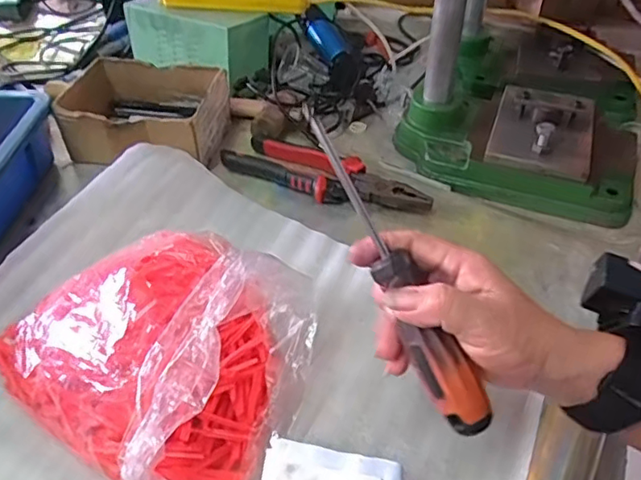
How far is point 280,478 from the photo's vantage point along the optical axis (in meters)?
0.332

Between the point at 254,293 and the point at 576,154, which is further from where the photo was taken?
the point at 576,154

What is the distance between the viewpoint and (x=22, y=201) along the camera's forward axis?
580 mm

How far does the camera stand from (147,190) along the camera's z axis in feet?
1.808

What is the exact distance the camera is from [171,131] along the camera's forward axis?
59.0cm

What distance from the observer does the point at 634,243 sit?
1.842 feet

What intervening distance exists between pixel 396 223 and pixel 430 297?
278mm

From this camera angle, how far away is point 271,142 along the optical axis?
2.064ft

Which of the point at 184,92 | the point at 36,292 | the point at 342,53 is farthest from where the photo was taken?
the point at 342,53

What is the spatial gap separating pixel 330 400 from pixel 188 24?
49.5 cm

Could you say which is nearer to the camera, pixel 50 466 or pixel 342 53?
pixel 50 466

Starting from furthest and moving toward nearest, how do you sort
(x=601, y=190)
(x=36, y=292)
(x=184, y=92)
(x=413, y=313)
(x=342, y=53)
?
(x=342, y=53), (x=184, y=92), (x=601, y=190), (x=36, y=292), (x=413, y=313)

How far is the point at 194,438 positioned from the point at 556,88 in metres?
0.580

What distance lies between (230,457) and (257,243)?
0.740 ft

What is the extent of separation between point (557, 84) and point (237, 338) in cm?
52.3

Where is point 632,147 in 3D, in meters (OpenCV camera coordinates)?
(0.355, -0.105, 0.650)

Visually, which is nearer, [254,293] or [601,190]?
[254,293]

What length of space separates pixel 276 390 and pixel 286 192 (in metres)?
0.258

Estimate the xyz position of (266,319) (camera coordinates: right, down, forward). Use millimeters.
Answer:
(-37, 55, 400)

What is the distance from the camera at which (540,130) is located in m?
0.569

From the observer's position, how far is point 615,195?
22.36 inches

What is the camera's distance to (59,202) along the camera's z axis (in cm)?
59.4

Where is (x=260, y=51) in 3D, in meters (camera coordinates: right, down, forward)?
(-0.078, -0.247, 0.749)
